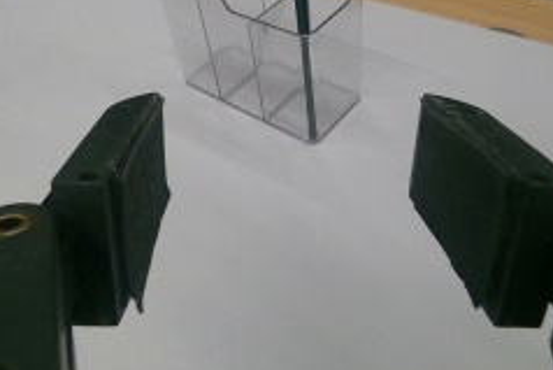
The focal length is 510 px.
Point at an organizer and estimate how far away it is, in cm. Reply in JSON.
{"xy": [245, 52], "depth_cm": 31.6}
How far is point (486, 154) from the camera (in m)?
0.079
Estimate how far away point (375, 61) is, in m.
0.386
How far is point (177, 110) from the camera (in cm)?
37.8
